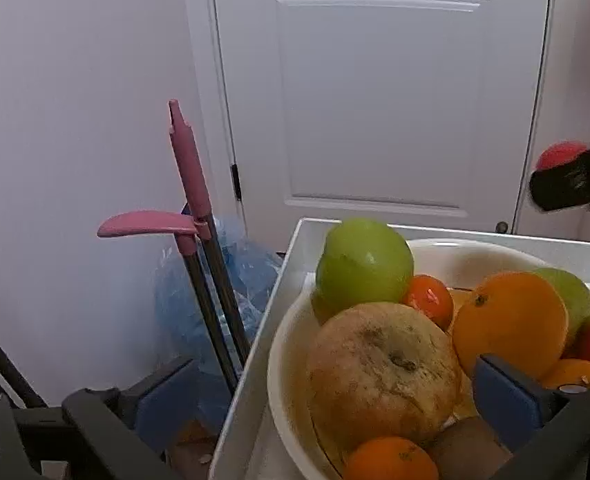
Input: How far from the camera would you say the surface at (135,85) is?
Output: Depth: 960 mm.
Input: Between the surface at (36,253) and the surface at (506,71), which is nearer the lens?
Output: The surface at (36,253) is closest.
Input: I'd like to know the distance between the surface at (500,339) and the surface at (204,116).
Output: About 1189 mm, straight-line.
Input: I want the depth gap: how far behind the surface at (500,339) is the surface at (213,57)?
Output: 980 mm farther.
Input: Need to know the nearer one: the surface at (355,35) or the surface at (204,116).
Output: It looks like the surface at (355,35) is nearer.
